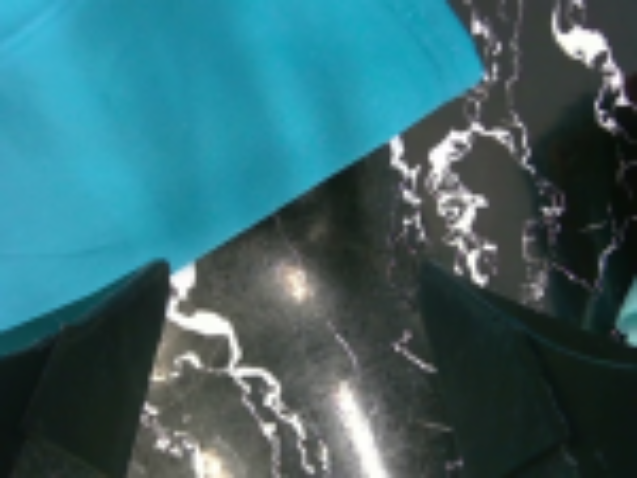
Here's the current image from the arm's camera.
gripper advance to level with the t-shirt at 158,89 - 0.068 metres
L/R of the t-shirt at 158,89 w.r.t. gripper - left
